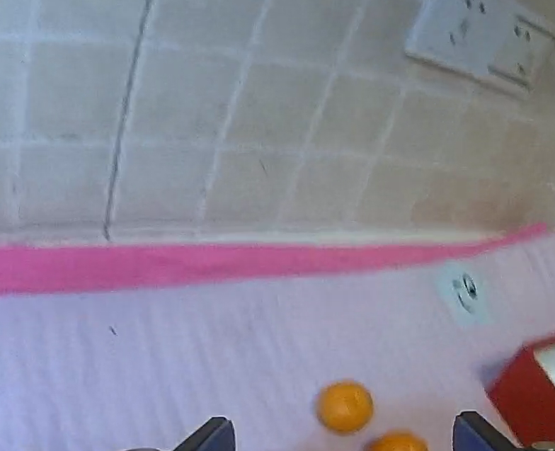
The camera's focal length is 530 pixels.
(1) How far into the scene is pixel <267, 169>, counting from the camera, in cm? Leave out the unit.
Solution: 42.5
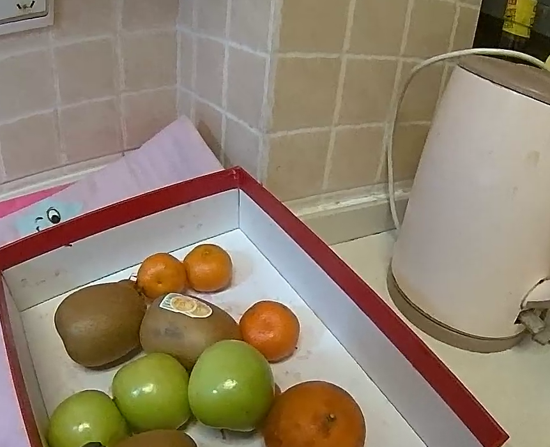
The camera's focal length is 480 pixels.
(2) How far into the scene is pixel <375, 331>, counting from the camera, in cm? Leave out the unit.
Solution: 30.1
